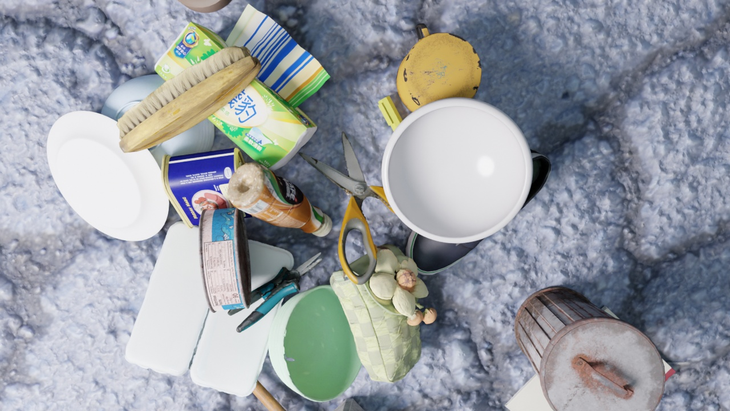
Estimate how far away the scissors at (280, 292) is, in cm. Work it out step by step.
Opposite edges: (236, 331), (320, 253)
True span across the line of sight ≈ 15.4 cm
Span in the image = √((320 - 236)² + (331 - 253)²) = 115 px
Focal length ≈ 520 px
Depth = focal length × true span / span in the image = 520 × 15.4 / 115 = 69.6 cm
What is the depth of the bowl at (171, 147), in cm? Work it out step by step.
Opposite edges: (128, 80), (206, 151)
True span across the line of sight ≈ 14.0 cm
Span in the image = √((206 - 128)² + (151 - 80)²) = 105 px
Depth = focal length × true span / span in the image = 520 × 14.0 / 105 = 69.3 cm
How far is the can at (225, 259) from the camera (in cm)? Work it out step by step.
Opposite edges: (221, 209), (229, 310)
True span across the line of sight ≈ 12.7 cm
Span in the image = √((229 - 221)² + (310 - 209)²) = 101 px
Depth = focal length × true span / span in the image = 520 × 12.7 / 101 = 65.4 cm
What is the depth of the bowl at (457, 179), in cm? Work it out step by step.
Opposite edges: (381, 170), (532, 170)
True span across the line of sight ≈ 18.6 cm
Span in the image = 532 - 381 = 151 px
Depth = focal length × true span / span in the image = 520 × 18.6 / 151 = 64.1 cm
